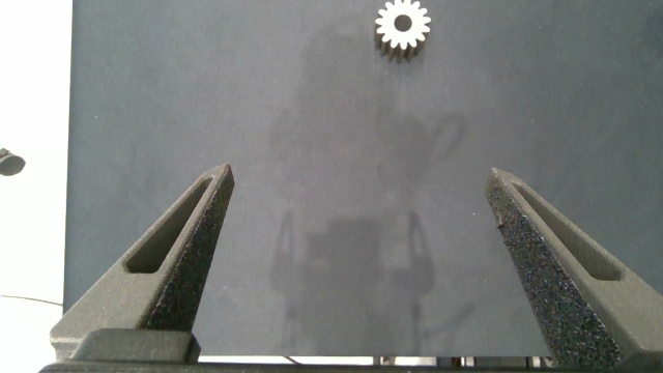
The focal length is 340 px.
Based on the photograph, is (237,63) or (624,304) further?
(237,63)

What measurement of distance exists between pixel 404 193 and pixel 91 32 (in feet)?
1.04

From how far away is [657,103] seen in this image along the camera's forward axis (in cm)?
27.1

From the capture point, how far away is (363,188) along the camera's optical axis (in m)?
0.28

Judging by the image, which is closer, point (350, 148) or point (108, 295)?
point (108, 295)

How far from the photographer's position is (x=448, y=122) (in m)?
0.28

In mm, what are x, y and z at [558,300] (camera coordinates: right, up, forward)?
(57, -29, 83)

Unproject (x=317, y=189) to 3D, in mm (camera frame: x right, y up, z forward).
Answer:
(-11, -2, 281)

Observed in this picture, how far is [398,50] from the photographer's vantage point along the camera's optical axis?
27.4 centimetres

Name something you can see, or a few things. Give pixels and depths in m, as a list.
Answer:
- smaller gear [402,25]: 0.272 m

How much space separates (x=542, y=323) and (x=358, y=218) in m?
0.19

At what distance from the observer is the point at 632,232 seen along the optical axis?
0.26 meters

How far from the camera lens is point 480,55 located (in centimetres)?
28.2

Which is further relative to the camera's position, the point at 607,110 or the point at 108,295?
the point at 607,110

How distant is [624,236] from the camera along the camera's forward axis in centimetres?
26.4

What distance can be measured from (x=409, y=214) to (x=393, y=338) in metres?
0.10

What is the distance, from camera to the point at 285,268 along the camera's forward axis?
27.8 cm

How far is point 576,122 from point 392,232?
17.6cm
